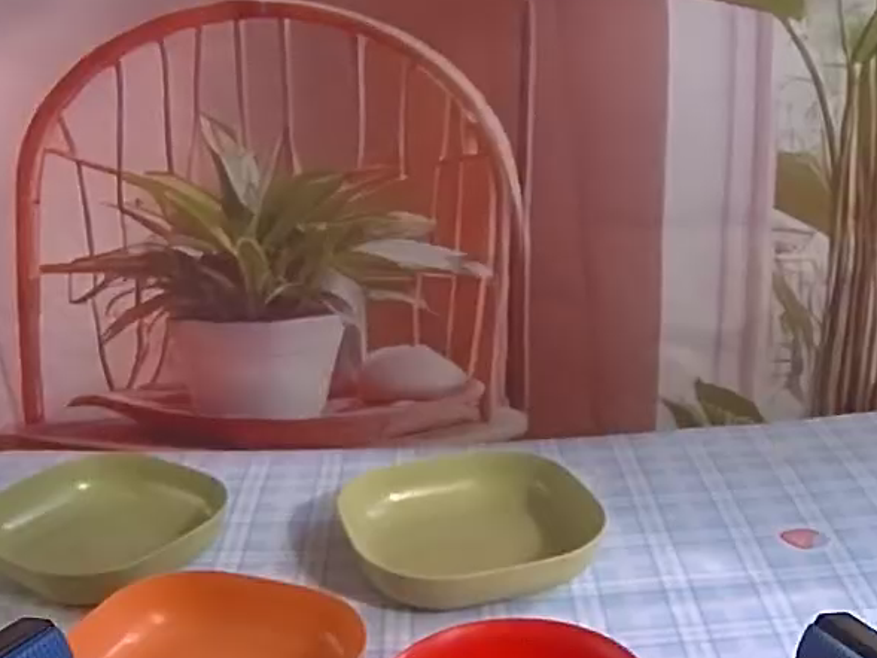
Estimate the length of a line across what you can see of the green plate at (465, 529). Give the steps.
Actual size ≈ 14.8 cm
Opposite edges: (354, 551), (600, 504)
Size in the image = √((600 - 354)² + (551 - 504)²) = 250 px
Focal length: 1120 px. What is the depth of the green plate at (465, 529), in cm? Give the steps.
Depth = focal length × actual size / size in the image = 1120 × 14.8 / 250 = 66.3 cm
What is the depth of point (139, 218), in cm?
86.2
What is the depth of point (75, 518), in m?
0.691
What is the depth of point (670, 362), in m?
0.929
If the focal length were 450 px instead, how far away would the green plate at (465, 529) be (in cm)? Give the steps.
Depth = focal length × actual size / size in the image = 450 × 14.8 / 250 = 26.6 cm
